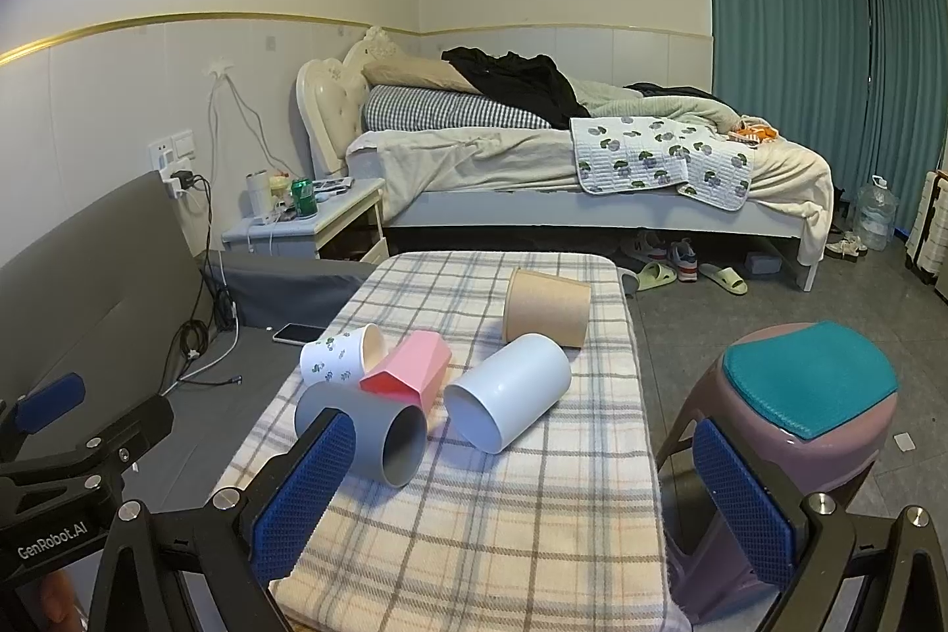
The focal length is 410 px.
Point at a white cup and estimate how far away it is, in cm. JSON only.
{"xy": [507, 391], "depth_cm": 31.3}
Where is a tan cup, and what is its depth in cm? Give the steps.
Location: (547, 307)
Endpoints: (504, 304), (589, 316)
Size in pixels = √((589 - 504)² + (316 - 304)²) = 86 px
Physical size ≈ 8.9 cm
Depth = focal length × physical size / size in pixels = 410 × 8.9 / 86 = 42.4 cm
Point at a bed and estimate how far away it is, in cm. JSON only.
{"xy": [483, 207], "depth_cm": 144.7}
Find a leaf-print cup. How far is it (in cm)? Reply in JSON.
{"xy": [339, 355], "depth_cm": 36.2}
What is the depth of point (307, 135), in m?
1.393
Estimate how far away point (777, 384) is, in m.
0.440
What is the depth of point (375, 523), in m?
0.266
